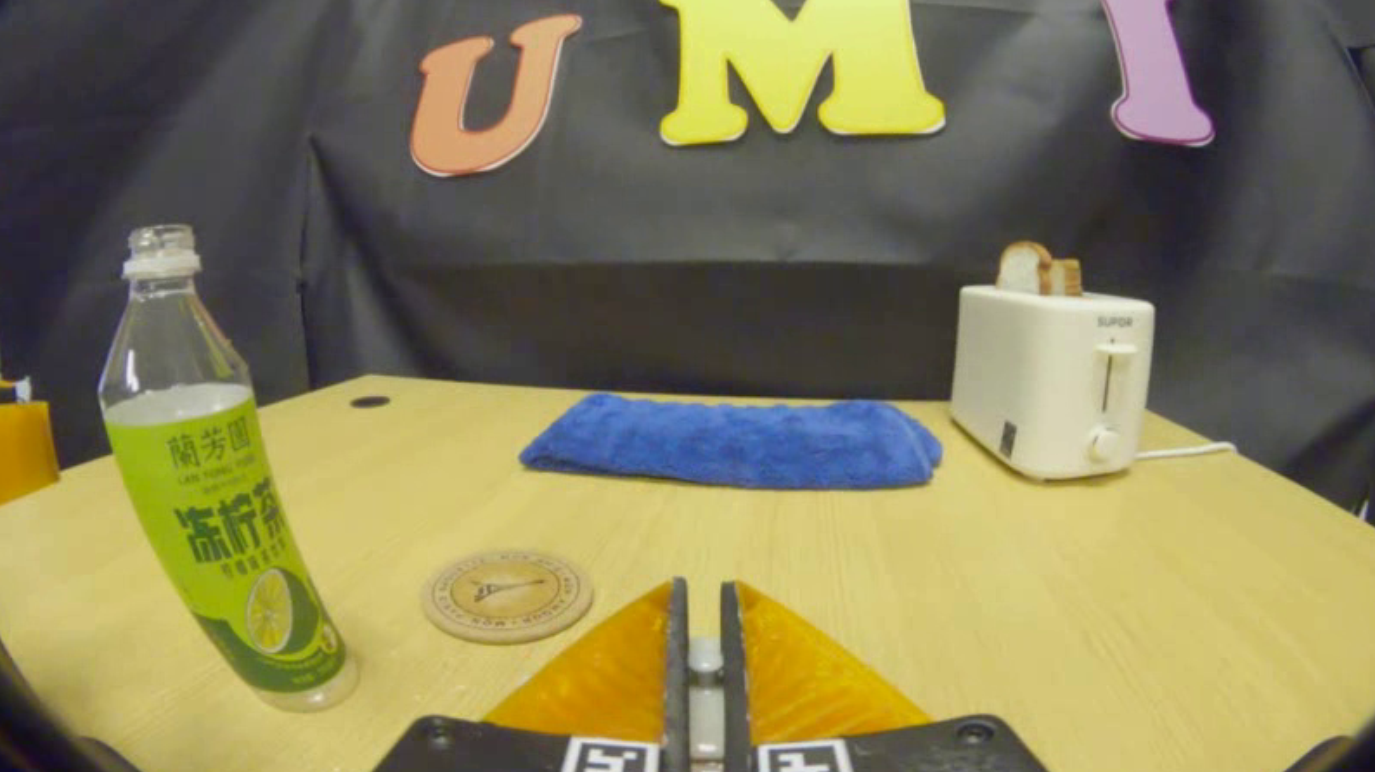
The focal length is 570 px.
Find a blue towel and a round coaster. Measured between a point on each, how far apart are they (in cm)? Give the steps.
Blue towel: pixel (847, 445), depth ≈ 49.0 cm
Round coaster: pixel (508, 596), depth ≈ 26.7 cm
Gap across the image ≈ 24.1 cm
Depth gap = 49.0 − 26.7 = 22.3 cm
Straight-line distance = √(gap across the image² + depth gap²) = √(24.1² + 22.3²) = 32.8 cm
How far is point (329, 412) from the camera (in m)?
0.648
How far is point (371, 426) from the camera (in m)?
0.588
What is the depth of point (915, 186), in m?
0.615
